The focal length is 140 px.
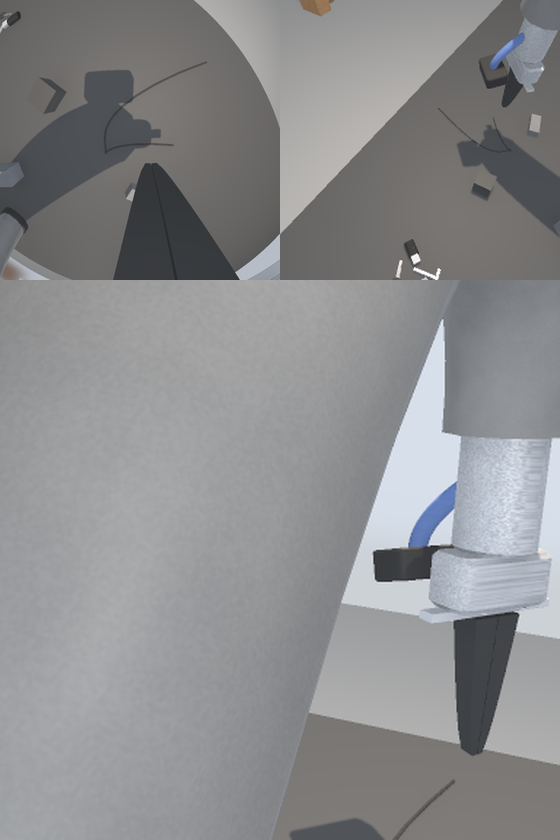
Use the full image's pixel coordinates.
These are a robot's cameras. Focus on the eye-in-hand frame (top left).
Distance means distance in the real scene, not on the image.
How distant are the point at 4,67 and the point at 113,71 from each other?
0.726 feet

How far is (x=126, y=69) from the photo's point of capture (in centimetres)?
19.5

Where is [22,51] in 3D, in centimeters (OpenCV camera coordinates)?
(-20.9, -15.5, 16.1)

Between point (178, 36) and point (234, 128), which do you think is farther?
point (234, 128)

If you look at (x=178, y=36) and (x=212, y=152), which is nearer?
(x=178, y=36)

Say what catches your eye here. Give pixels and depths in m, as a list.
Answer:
- block (4, 175): 0.174 m
- cube (46, 96): 0.158 m

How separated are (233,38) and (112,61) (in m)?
1.509

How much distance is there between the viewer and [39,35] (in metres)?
0.158

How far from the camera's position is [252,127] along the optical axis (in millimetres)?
244

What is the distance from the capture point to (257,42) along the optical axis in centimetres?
97.1

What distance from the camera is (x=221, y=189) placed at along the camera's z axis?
278 mm

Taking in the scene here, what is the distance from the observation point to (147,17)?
172 millimetres

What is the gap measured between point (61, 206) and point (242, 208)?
470 millimetres

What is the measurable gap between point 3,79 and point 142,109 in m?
0.273

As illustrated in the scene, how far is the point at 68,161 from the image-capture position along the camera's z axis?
0.225 metres

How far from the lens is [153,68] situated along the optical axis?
0.198m

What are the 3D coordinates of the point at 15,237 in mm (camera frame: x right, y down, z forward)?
(-302, 245, 201)
